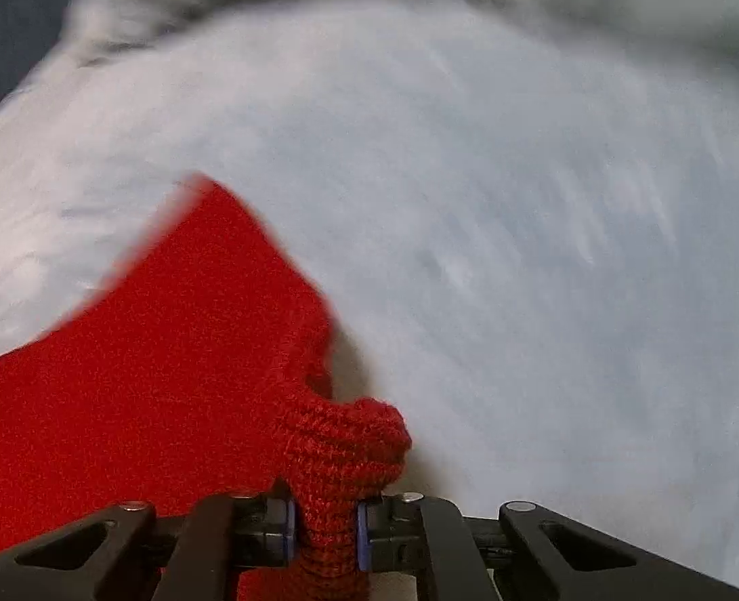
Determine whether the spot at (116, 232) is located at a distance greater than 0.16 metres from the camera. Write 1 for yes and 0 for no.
1
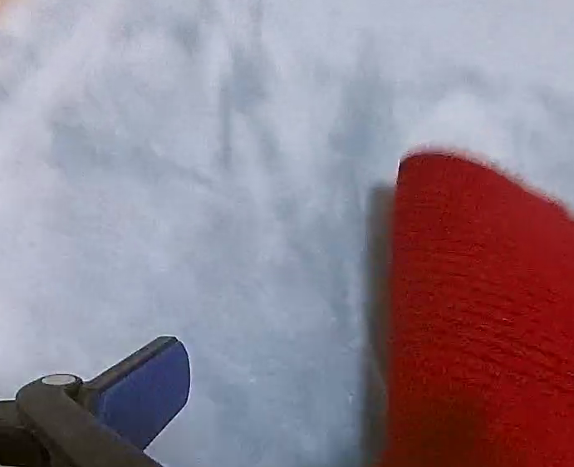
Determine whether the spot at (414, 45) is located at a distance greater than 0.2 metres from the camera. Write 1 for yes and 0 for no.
1
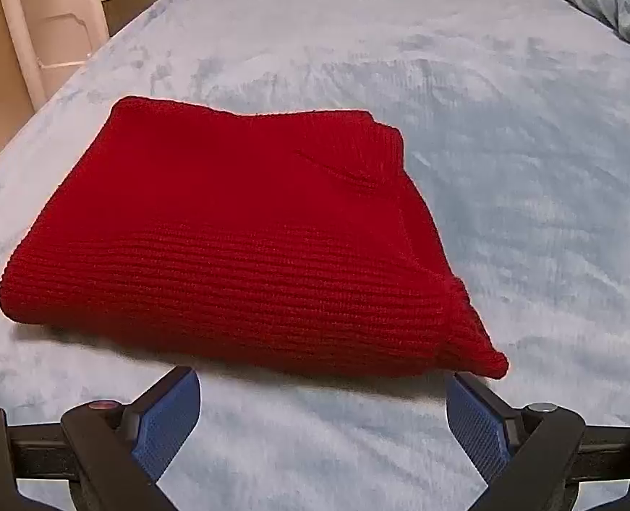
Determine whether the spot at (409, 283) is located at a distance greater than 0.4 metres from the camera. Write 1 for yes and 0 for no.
0
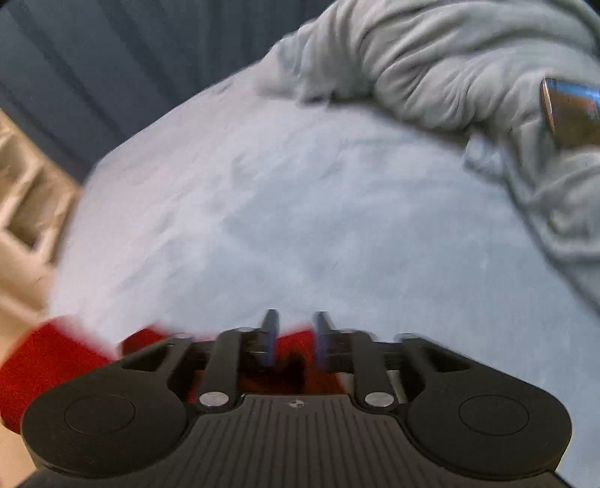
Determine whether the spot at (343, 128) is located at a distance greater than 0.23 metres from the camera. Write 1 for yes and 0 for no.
1
